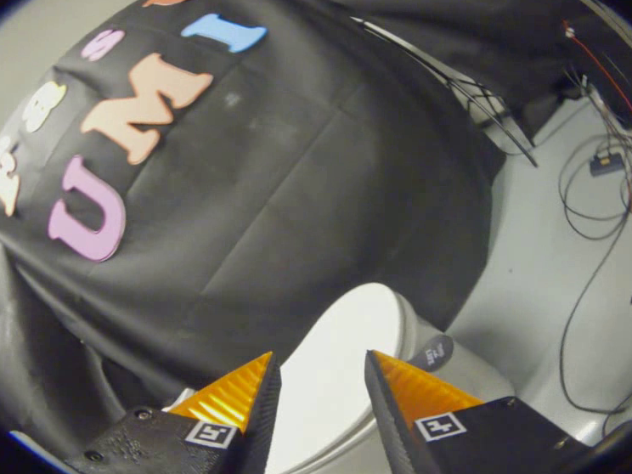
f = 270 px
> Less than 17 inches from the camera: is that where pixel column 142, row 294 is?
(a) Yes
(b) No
(b)
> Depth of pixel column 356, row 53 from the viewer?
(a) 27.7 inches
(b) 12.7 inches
(a)
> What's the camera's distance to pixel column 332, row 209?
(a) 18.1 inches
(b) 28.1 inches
(b)
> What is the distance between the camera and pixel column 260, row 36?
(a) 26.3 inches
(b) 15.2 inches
(a)
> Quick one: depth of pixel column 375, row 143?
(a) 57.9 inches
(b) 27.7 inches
(b)
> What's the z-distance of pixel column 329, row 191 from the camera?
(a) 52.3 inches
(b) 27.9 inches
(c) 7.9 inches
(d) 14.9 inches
(b)
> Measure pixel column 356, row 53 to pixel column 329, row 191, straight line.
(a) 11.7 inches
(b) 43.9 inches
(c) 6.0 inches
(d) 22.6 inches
(d)
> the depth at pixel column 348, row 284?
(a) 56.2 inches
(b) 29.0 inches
(b)
